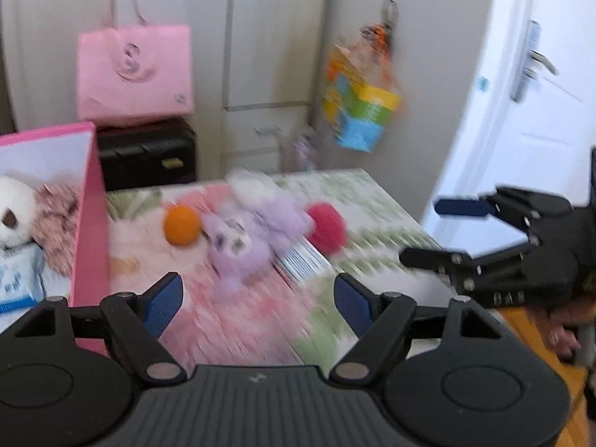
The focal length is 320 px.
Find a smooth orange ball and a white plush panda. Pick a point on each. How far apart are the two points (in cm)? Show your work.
Smooth orange ball: pixel (181, 223), depth ≈ 32.1 cm
White plush panda: pixel (9, 206), depth ≈ 25.7 cm
Difference in the image plane ≈ 17.5 cm
Depth difference = 32.1 − 25.7 = 6.4 cm
Straight-line distance = √(difference in the image plane² + depth difference²) = √(17.5² + 6.4²) = 18.6 cm
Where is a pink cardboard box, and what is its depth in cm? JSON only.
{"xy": [63, 154], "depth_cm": 31.2}
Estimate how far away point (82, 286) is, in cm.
16.6
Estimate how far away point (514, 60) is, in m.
0.507
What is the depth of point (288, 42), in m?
1.002
